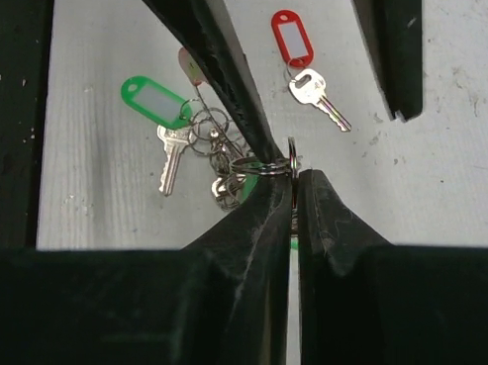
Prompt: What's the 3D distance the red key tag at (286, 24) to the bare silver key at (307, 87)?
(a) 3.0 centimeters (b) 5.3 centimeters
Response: b

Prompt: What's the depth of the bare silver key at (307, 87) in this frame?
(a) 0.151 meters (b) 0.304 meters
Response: b

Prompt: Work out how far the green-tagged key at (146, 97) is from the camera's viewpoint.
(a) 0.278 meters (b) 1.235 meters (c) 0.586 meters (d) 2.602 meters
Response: a

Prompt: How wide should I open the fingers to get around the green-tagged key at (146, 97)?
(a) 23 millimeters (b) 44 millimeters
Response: a

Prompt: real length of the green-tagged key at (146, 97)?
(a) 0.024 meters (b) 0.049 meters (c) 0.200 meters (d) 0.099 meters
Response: b

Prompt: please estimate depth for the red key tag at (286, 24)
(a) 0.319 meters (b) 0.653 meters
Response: a

